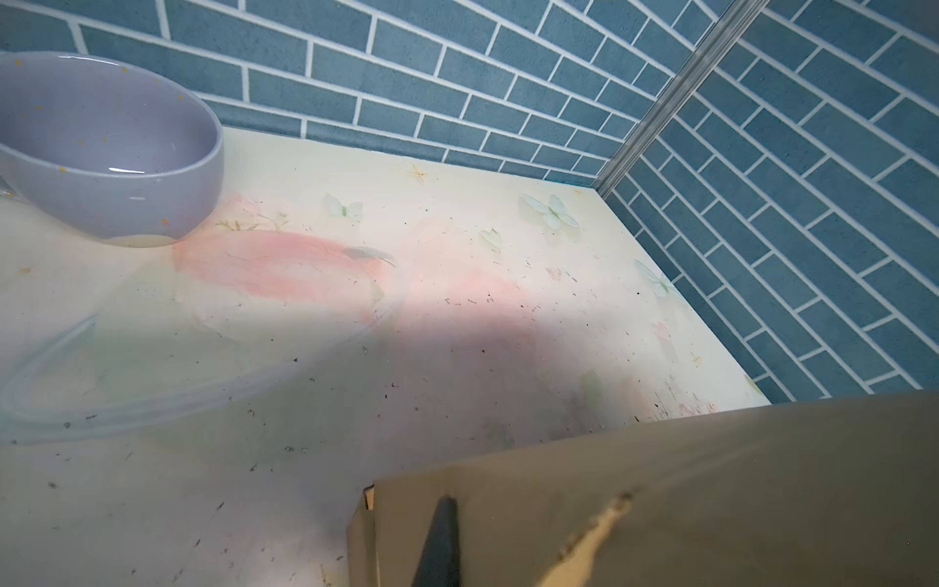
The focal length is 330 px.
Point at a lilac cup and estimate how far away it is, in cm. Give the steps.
Position in the image: (109, 137)
Opposite edges: (96, 236), (117, 61)
Apparent size = √((117 - 96)² + (236 - 61)²) = 176 px
Physical size ≈ 12.3 cm
Depth = focal length × physical size / apparent size = 330 × 12.3 / 176 = 23.1 cm
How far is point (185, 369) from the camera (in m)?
0.218
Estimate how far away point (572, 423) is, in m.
0.330
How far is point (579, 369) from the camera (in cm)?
38.0
